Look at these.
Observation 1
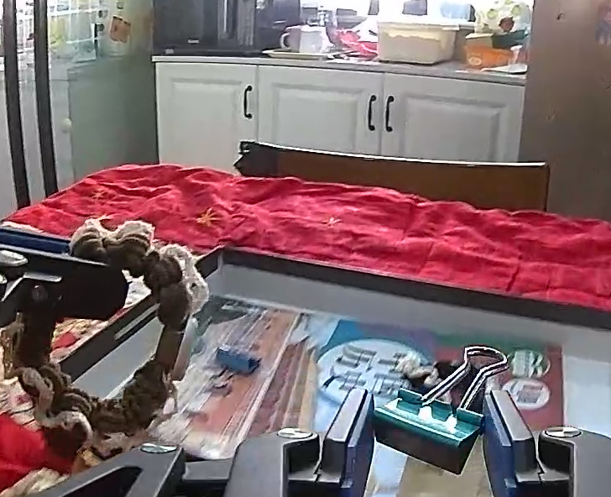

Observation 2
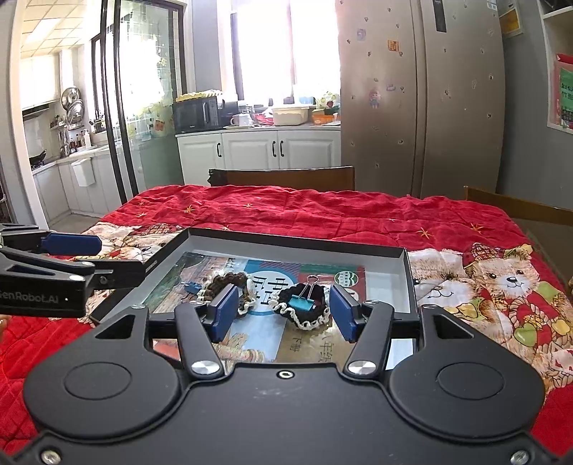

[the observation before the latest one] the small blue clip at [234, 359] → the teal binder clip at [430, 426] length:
0.27 meters
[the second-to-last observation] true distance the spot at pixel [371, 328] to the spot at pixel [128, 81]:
2.15 meters
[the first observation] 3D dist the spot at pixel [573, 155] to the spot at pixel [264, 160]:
0.81 meters
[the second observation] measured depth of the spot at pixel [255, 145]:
1.85 meters
